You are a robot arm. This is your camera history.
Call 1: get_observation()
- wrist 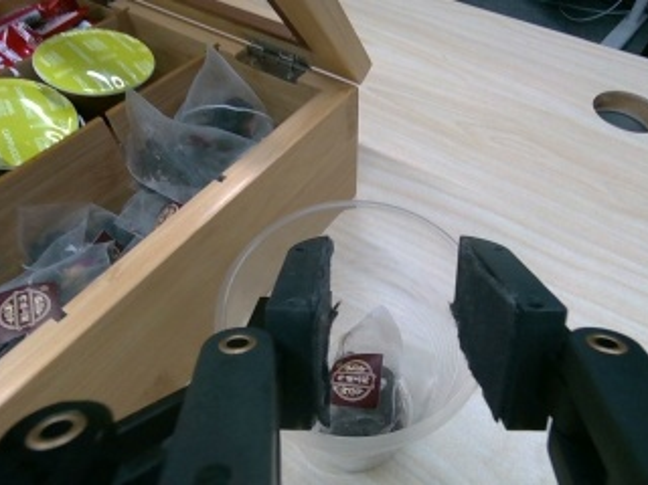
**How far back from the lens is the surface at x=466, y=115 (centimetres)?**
about 30.6 cm

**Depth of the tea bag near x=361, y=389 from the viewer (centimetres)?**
about 15.5 cm

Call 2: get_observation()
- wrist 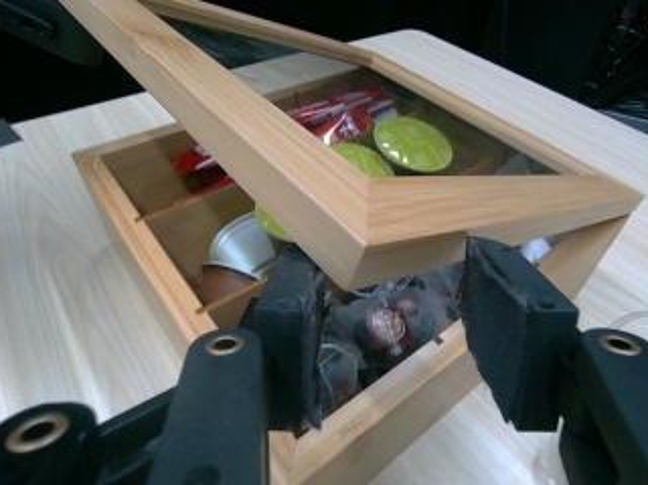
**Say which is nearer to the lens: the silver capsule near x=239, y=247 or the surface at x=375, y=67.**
the silver capsule near x=239, y=247

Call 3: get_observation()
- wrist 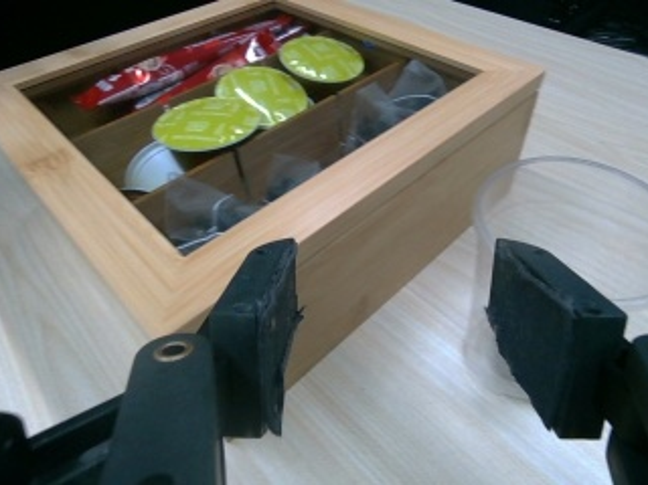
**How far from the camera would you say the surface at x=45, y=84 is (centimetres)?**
about 26.1 cm

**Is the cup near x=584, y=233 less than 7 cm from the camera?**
no

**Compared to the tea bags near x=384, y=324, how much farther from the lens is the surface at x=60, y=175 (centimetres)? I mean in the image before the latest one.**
about 18.1 cm

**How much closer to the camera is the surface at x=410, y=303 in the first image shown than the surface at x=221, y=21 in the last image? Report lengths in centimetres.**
15.5 cm

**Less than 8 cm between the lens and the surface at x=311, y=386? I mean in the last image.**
no

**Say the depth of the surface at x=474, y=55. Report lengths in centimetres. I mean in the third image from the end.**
about 35.4 cm

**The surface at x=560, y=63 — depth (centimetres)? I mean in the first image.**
about 34.4 cm

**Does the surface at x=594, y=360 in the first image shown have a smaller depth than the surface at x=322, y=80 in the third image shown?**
yes

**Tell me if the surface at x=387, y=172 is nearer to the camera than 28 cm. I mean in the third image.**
yes

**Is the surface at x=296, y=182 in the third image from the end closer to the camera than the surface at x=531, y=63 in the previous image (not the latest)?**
yes

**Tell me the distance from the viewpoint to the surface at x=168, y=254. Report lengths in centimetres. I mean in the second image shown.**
about 24.7 cm

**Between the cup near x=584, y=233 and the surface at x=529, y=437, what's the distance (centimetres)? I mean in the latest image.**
about 9.1 cm

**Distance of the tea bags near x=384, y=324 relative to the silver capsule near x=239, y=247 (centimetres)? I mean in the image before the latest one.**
about 9.3 cm

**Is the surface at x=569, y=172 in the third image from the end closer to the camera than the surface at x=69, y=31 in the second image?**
no

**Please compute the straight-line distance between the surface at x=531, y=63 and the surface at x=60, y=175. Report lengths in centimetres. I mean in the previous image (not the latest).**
about 171.2 cm

